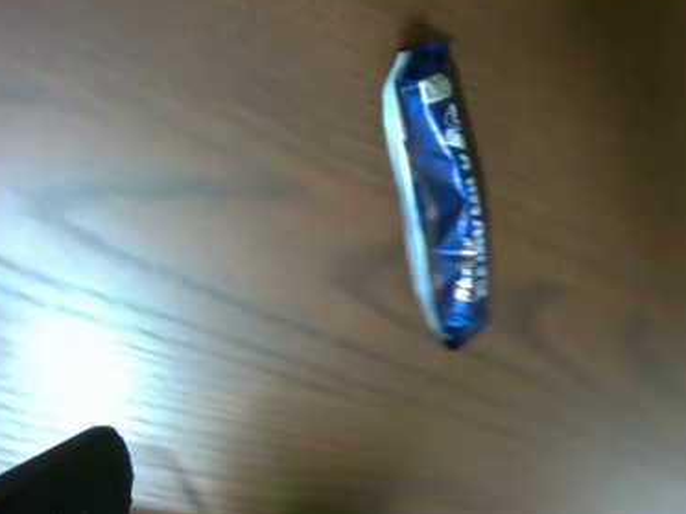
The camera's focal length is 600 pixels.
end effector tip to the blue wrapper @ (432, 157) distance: 19.5 cm
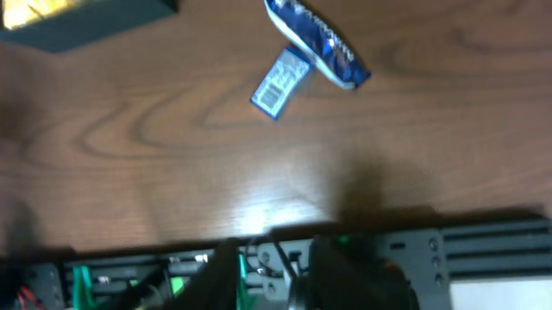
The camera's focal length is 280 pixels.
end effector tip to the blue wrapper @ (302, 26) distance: 27.4 cm
